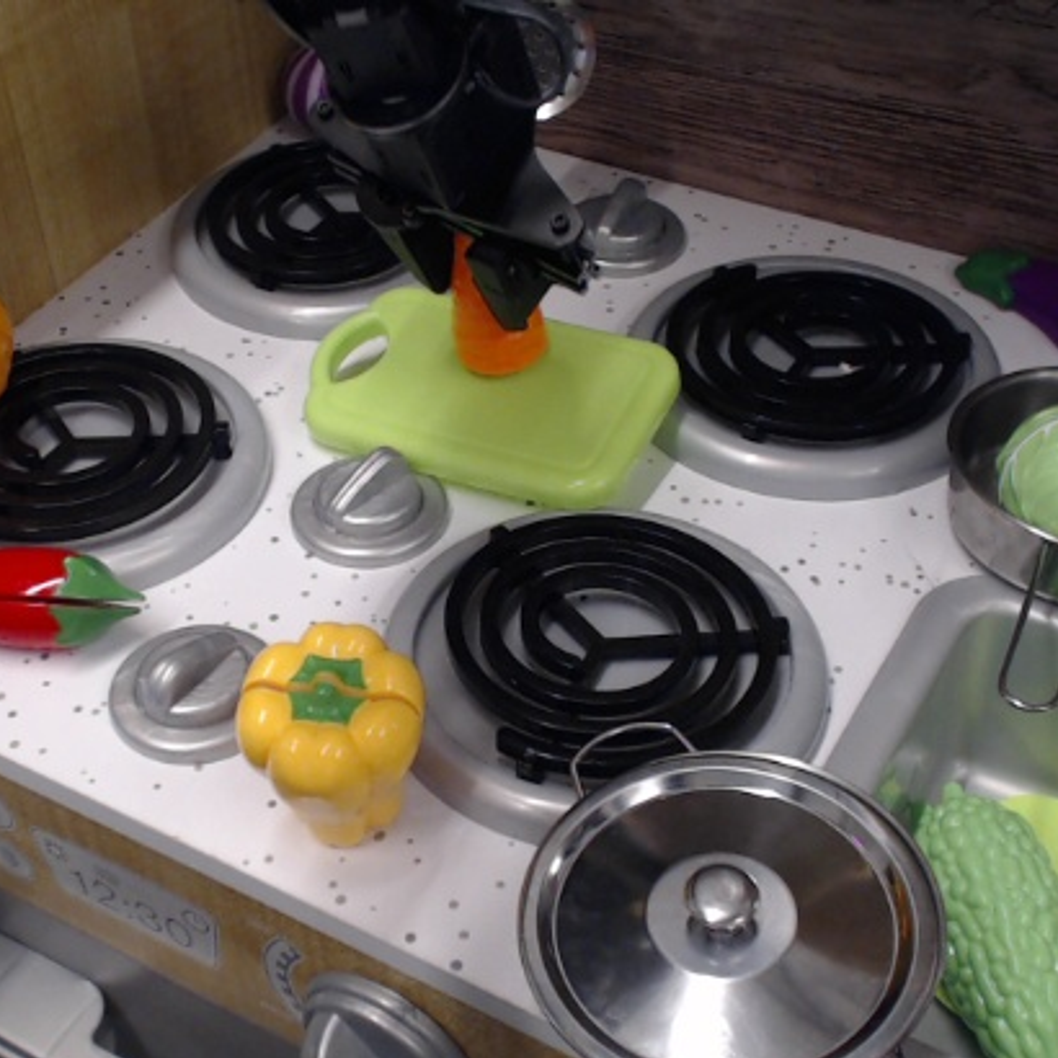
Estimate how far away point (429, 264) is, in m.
0.53
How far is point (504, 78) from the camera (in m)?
0.45
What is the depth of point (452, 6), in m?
0.41
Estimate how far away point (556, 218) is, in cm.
45.1
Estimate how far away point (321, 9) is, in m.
0.40
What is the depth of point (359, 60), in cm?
41.3
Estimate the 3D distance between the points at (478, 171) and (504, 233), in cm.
1.9
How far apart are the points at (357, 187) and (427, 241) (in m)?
0.04
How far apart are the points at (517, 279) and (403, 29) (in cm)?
9.5
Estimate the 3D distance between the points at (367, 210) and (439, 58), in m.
0.08
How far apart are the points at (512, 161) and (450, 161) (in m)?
0.02
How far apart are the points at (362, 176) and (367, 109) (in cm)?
6.8
